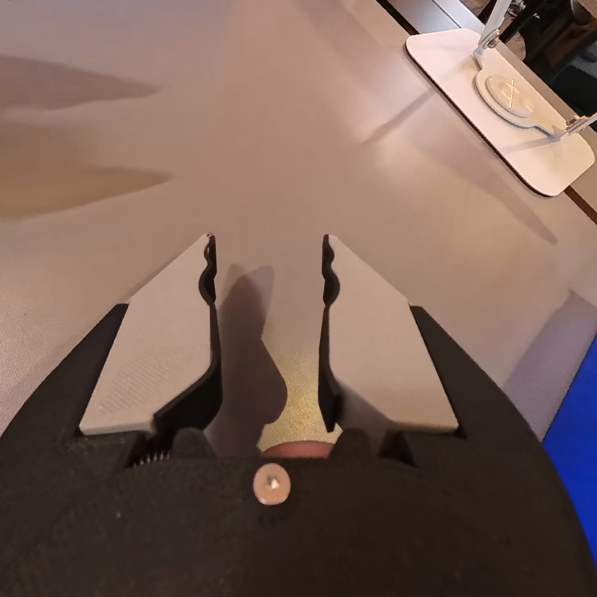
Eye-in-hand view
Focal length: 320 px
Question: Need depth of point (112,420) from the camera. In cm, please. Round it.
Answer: 6 centimetres

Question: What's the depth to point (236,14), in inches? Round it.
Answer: 10 inches

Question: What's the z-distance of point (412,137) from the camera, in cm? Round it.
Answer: 28 centimetres

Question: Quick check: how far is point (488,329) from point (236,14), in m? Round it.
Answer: 0.32 metres

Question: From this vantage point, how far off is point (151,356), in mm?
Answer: 75 millimetres

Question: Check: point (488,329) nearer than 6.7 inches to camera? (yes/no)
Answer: no

